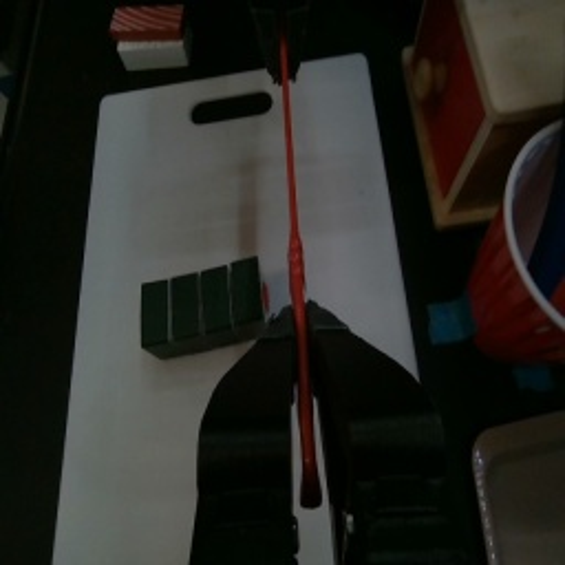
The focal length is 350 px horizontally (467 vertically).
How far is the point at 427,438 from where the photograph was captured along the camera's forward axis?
0.236ft

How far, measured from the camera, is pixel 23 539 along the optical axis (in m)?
0.25

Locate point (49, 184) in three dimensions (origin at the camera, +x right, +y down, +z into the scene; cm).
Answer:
(-23.8, -7.5, 34.5)

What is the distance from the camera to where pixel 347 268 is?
11.29 inches

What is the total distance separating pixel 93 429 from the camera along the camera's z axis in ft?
0.88

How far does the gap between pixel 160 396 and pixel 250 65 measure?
26.0 cm

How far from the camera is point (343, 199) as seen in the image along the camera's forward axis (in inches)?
12.04

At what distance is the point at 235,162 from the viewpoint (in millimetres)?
328

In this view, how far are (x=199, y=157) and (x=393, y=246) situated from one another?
19.2cm

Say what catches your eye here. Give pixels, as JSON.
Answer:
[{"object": "knife", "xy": [296, 268]}]

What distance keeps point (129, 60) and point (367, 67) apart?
0.808 feet

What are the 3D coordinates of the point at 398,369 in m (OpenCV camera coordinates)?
(0.028, 0.016, 0.085)

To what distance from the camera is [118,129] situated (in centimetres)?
35.3

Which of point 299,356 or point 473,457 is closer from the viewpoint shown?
point 299,356

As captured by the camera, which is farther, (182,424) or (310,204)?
(310,204)

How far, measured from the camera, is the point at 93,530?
0.810 ft

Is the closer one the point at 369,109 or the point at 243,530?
the point at 243,530

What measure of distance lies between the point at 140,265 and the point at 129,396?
8.6cm
